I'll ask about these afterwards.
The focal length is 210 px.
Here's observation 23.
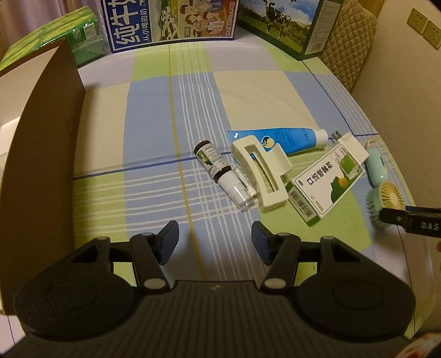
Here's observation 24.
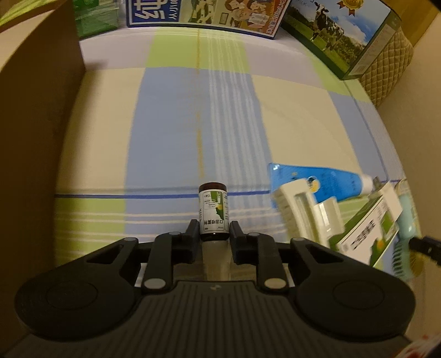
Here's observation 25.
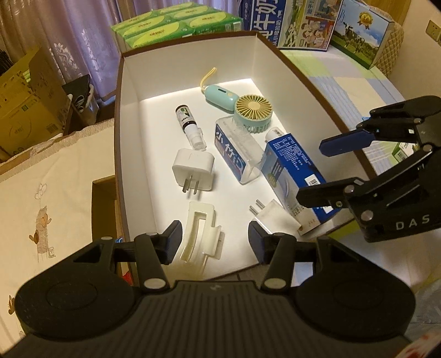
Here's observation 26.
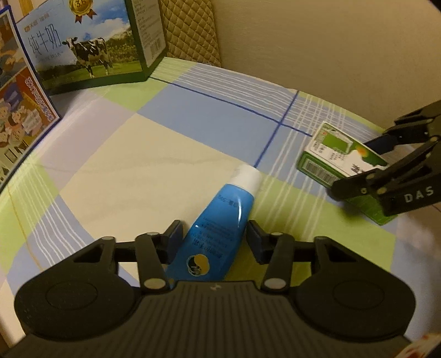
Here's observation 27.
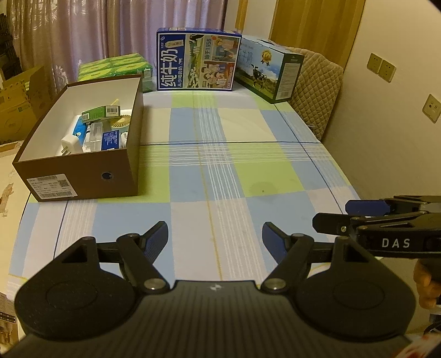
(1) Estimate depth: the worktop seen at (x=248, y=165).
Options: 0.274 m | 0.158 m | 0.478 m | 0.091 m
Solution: 0.478 m
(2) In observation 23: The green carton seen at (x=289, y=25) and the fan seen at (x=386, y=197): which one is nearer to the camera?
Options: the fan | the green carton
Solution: the fan
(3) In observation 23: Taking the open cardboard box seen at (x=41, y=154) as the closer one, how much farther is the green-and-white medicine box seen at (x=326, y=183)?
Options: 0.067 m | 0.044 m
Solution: 0.067 m
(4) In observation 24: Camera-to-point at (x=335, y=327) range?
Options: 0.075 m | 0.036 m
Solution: 0.036 m
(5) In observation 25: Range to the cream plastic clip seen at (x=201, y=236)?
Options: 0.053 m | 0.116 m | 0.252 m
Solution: 0.252 m
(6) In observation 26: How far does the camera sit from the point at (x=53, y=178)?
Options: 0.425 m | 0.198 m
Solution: 0.198 m
